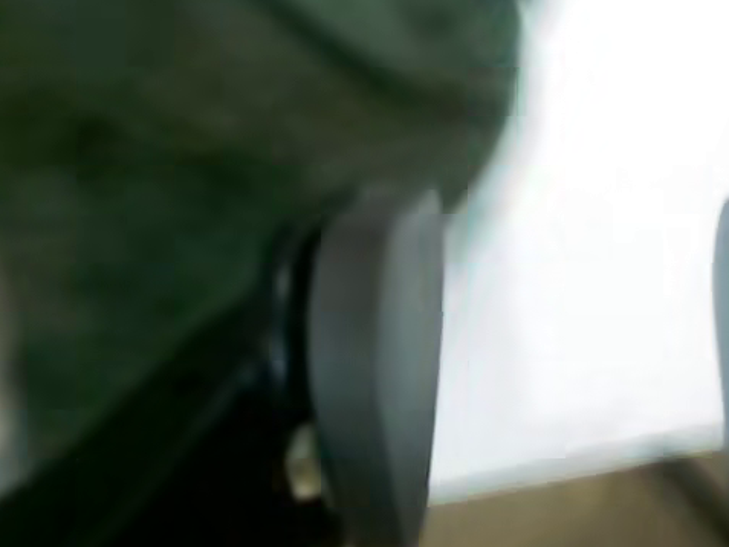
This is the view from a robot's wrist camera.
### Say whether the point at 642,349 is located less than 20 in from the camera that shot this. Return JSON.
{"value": true}

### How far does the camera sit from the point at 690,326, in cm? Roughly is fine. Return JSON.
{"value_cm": 23}

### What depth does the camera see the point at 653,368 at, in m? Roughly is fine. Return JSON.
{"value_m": 0.24}

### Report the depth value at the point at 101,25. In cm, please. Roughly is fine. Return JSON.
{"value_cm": 18}

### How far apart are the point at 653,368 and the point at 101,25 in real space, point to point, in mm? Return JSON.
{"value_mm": 163}

